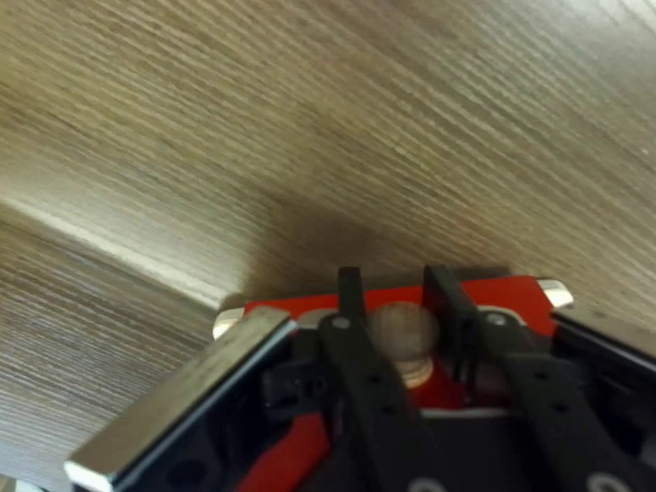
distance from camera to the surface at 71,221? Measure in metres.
0.200 m.
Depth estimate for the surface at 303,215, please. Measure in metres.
0.197 m.
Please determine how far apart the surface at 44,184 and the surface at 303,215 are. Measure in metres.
0.101 m.
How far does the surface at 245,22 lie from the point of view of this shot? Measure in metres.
0.162 m.
